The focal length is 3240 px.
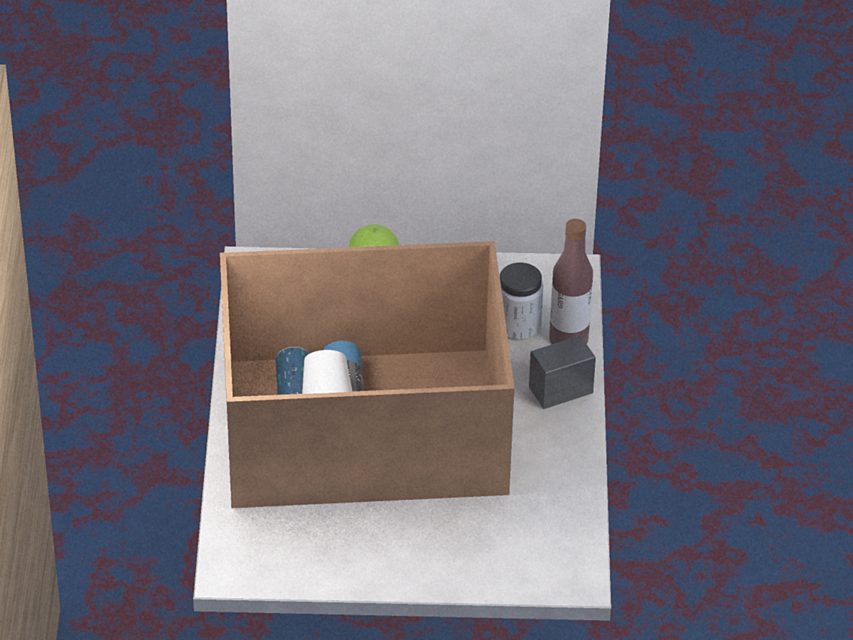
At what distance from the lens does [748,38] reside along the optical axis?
22.329ft

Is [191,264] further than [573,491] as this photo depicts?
Yes

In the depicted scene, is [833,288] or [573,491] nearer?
[573,491]

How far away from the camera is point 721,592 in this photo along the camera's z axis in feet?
18.76

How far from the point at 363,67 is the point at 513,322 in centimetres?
57.5

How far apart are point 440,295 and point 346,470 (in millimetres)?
335

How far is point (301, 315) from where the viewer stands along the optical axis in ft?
15.72

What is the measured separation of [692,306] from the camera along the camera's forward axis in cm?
623.0

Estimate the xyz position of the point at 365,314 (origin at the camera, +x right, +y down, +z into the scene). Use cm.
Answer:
(-9.1, -0.8, 479.9)

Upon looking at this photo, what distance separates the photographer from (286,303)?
15.651 feet

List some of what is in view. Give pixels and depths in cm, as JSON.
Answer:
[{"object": "bottle", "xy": [571, 287], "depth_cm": 478.3}]

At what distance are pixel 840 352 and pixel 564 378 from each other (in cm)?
150.2

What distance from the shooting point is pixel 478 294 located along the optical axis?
4.79 meters

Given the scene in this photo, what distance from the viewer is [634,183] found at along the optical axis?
21.259 feet

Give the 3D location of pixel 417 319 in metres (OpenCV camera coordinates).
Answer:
(-0.013, -0.001, 4.815)

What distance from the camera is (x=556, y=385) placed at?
476.5 cm

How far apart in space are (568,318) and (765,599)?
1079 millimetres

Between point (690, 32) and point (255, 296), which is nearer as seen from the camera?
point (255, 296)
